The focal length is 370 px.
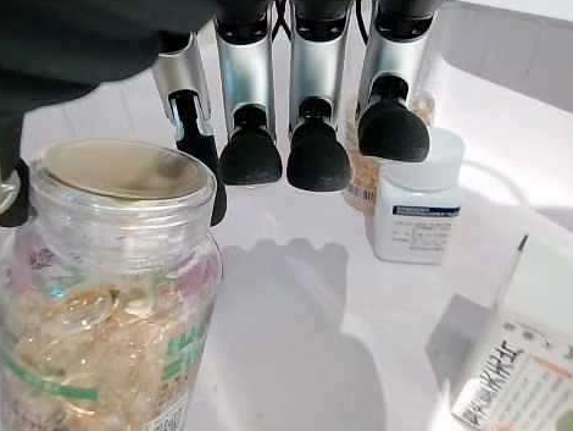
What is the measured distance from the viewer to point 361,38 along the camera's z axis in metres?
0.257

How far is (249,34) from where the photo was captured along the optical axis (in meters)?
0.090

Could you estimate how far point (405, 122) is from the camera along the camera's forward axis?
9.1 centimetres

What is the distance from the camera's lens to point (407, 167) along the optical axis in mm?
188
